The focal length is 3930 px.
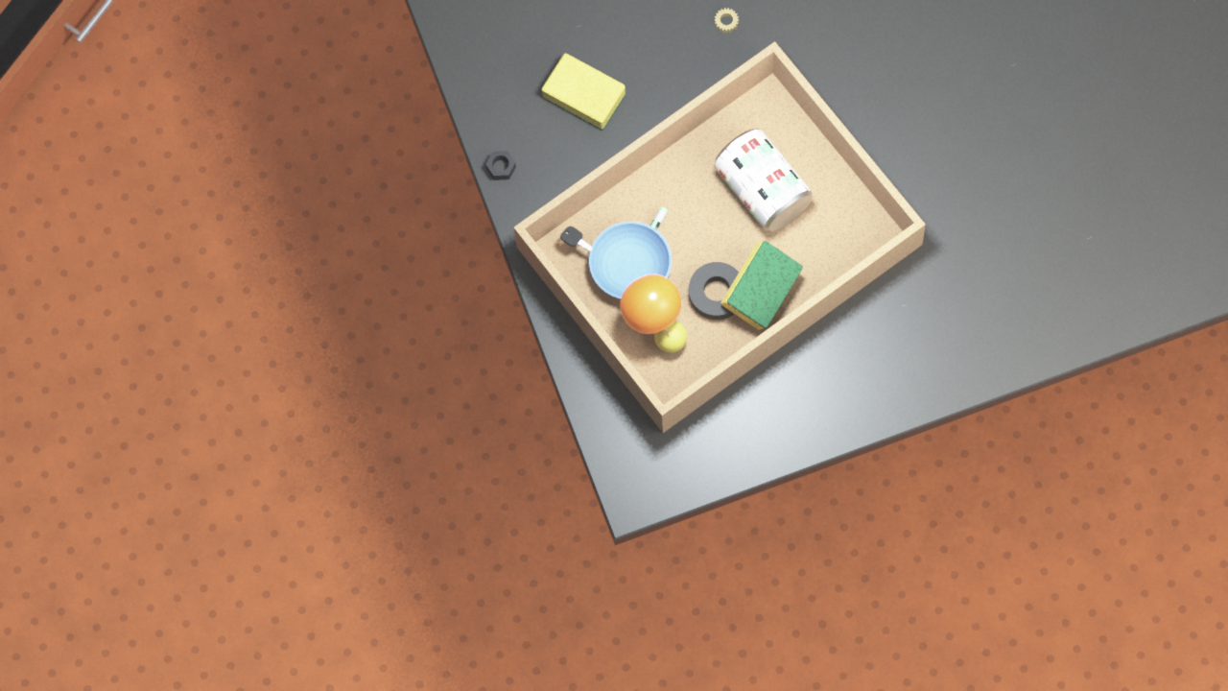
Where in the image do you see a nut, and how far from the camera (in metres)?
(497, 157), 4.884 metres

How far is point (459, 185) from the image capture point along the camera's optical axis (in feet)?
18.52

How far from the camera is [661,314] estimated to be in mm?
4731

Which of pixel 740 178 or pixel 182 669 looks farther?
pixel 182 669

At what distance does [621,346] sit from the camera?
15.790 ft

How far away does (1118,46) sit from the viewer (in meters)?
4.92

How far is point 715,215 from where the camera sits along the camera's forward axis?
4.86 meters

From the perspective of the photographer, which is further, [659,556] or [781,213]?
[659,556]

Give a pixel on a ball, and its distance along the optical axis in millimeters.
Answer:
(673,339), 4775 millimeters

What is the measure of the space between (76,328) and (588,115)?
1.06 metres

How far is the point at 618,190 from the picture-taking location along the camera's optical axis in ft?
15.99

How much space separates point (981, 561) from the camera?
5456 mm

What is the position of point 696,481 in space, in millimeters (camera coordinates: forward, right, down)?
(4762, 99, 164)

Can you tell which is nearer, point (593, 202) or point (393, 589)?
point (593, 202)

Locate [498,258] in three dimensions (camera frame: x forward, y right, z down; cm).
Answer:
(561.1, -16.5, -12.4)

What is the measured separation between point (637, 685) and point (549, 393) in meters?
0.44

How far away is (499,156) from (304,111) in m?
0.87

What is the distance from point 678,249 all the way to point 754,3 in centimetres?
34.1

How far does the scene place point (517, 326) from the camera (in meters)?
5.58
